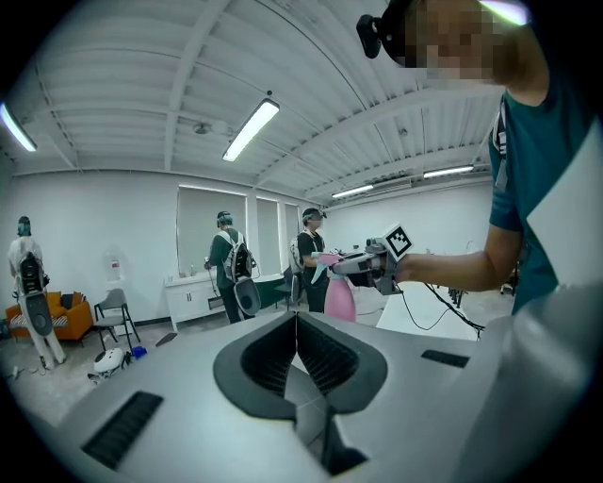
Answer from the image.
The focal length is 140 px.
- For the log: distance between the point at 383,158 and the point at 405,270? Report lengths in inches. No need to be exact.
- 142 in
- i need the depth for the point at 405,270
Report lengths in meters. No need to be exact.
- 0.30 m
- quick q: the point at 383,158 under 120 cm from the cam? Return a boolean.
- false
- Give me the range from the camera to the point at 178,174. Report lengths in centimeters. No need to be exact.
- 234 cm
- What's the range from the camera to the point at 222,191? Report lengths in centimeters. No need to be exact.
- 310 cm
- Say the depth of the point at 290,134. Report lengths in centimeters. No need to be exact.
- 203 cm
